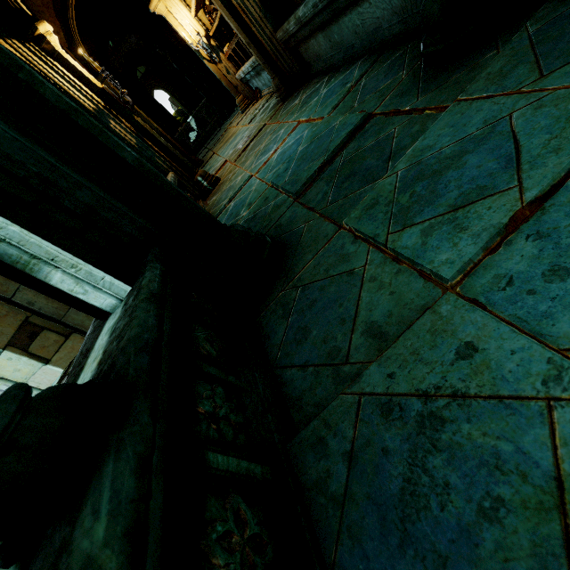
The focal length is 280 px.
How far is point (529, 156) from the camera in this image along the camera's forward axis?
1179 millimetres

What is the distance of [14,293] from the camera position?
5230 mm

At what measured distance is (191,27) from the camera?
729 cm

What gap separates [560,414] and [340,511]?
0.70 metres

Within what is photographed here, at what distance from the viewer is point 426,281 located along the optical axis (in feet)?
4.06

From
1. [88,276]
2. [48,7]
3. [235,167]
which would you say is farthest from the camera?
[48,7]

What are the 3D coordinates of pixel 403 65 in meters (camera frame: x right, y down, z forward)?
(1.09, -2.01, 2.62)

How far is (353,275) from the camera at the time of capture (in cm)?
158

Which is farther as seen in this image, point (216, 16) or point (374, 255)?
point (216, 16)

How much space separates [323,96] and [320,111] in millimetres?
439

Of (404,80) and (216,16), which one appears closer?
(404,80)

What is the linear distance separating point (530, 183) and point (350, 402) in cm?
111

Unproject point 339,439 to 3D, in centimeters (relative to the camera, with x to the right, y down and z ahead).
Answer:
(21, 59, 108)

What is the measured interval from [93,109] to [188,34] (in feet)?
16.7

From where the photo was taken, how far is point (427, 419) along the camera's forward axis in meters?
0.91

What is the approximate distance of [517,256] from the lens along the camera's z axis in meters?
1.04

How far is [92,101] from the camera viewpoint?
4.50 meters

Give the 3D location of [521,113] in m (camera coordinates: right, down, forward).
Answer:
(1.10, -0.80, 1.33)

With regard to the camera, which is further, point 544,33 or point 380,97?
point 380,97

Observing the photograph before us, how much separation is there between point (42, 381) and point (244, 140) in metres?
6.90

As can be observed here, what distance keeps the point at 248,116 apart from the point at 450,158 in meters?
7.49

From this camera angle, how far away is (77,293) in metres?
1.38

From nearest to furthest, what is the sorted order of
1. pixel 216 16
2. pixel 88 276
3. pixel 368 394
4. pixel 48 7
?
pixel 368 394 < pixel 88 276 < pixel 216 16 < pixel 48 7
